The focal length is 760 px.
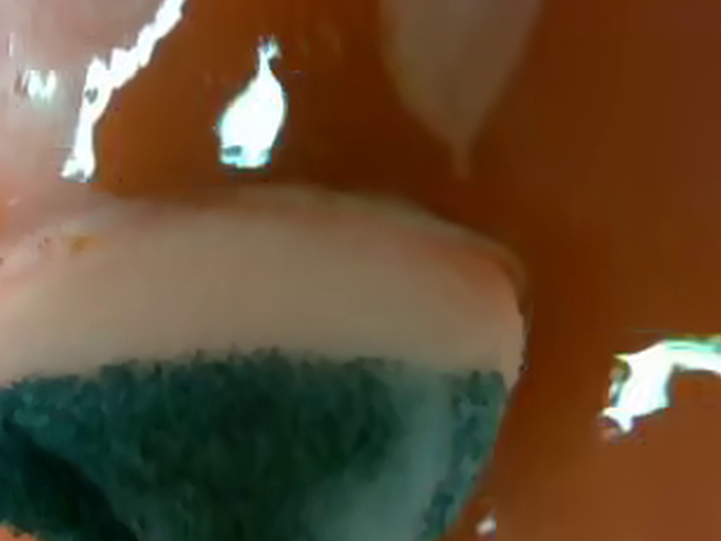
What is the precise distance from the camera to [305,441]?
68 mm

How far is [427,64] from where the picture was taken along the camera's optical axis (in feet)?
0.235

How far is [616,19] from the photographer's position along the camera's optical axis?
0.222 ft

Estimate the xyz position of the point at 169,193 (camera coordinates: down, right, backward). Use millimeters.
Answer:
(-8, -19, -75)

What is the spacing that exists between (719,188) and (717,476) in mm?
33

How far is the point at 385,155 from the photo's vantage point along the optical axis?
0.075 meters

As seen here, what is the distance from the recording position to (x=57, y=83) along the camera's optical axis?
7.0cm

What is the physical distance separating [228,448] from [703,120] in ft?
0.167

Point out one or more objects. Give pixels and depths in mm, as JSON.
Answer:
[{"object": "sponge", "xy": [228, 411], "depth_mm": 68}]

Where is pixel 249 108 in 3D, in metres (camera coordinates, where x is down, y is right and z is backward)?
(-0.015, -0.011, -0.073)

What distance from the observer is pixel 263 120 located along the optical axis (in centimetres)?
7.3

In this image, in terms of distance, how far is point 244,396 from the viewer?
68 mm

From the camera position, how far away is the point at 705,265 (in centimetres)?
7.7

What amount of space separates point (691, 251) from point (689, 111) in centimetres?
1.4

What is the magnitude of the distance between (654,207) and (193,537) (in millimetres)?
52
